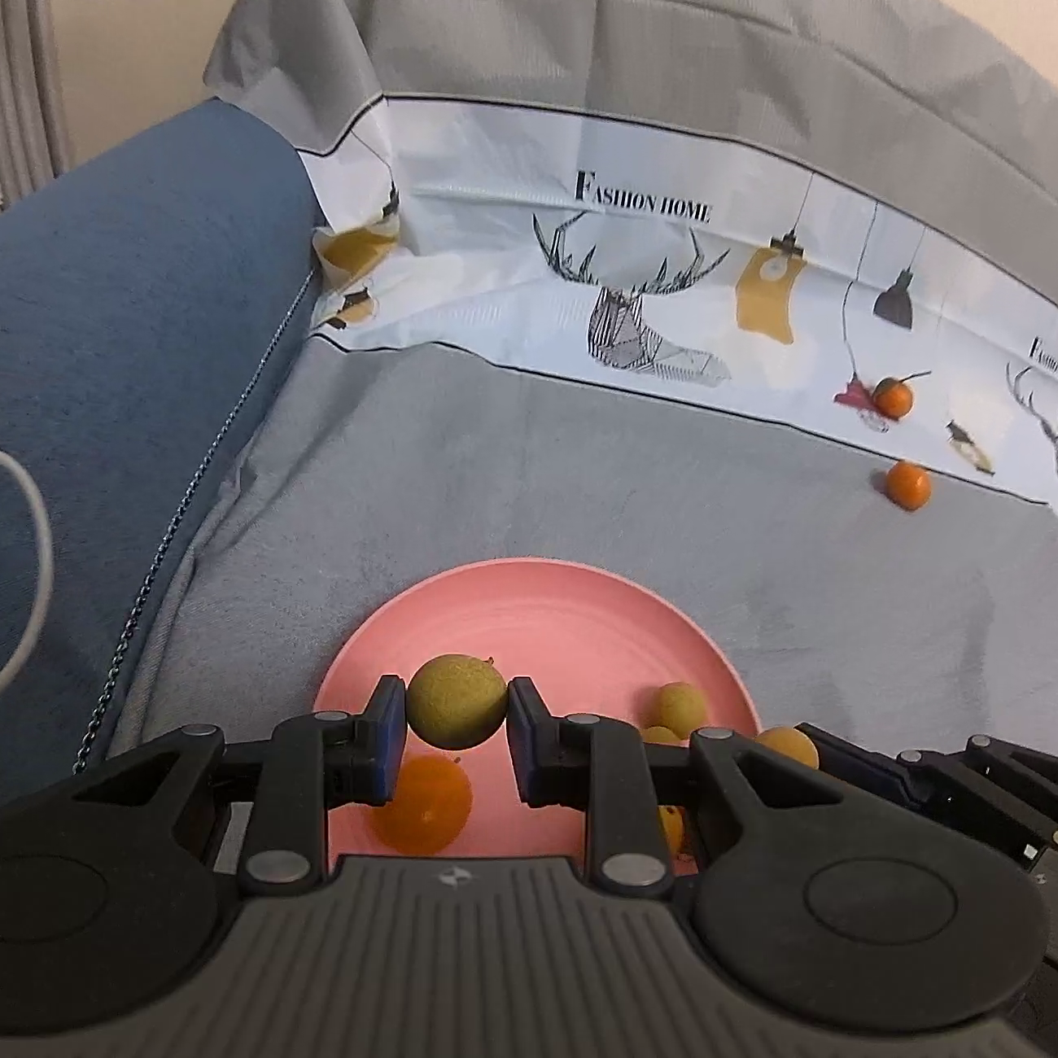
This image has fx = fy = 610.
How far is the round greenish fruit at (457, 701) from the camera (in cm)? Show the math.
Physical size ≈ 2.3 cm
Edges: (457, 653), (457, 750)
Size in the image = 750 − 653 = 97 px
Distance = focal length × physical size ÷ size in the image = 610 × 2.3 ÷ 97 = 14.5 cm
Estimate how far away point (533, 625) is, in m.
0.283
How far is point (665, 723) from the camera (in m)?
0.251
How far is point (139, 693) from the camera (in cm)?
23.1
